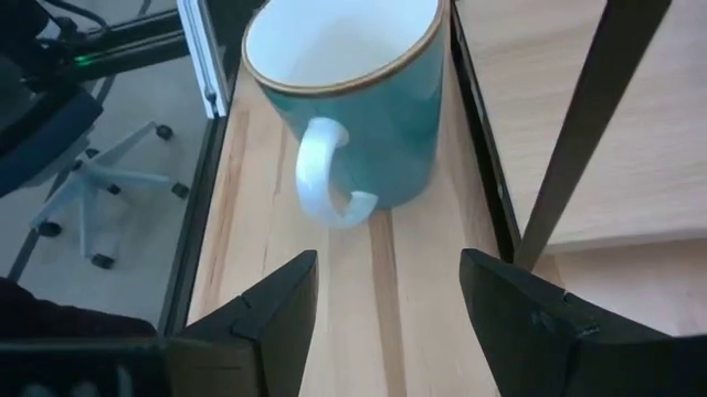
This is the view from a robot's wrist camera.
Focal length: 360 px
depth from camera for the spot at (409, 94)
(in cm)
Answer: 16 centimeters
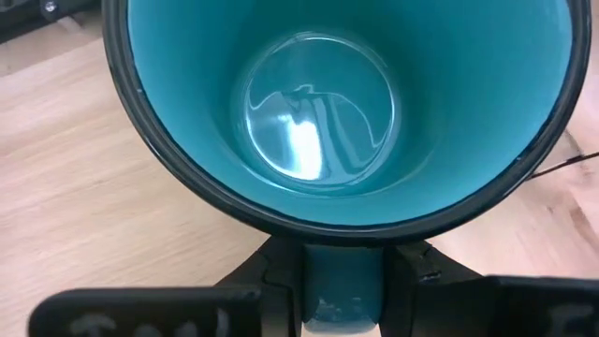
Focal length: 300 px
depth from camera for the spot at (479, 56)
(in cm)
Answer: 9 centimeters
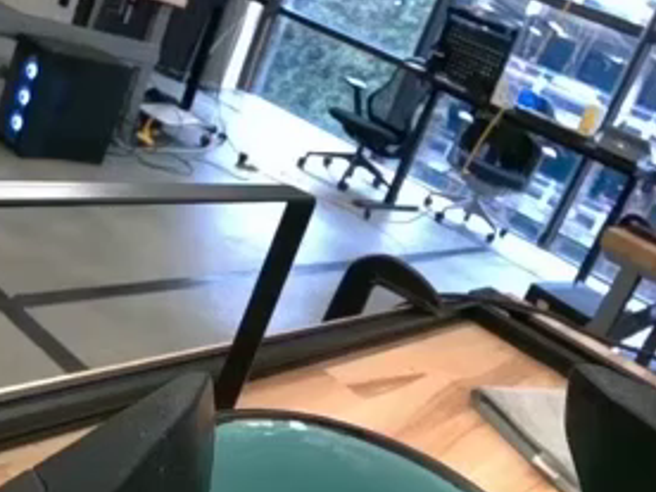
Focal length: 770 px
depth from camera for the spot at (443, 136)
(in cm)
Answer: 494 centimeters
